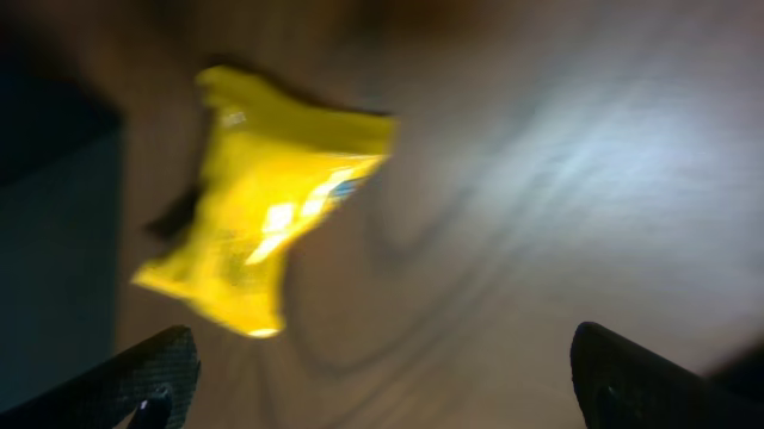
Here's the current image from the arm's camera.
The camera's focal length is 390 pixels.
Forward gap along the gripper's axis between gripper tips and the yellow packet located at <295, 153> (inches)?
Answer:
The yellow packet located at <295, 153> is 1.7 in ahead.
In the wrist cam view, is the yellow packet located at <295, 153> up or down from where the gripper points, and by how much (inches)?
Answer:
1.5 in up in the tool frame.
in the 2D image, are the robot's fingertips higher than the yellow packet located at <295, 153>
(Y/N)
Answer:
N.
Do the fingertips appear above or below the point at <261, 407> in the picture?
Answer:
In the picture, the fingertips are above the point at <261, 407>.
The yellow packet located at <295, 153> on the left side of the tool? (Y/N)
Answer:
Y
